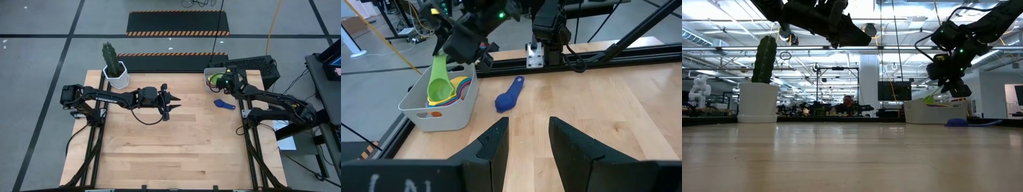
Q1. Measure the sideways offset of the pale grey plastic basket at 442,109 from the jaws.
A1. left 15.3 cm

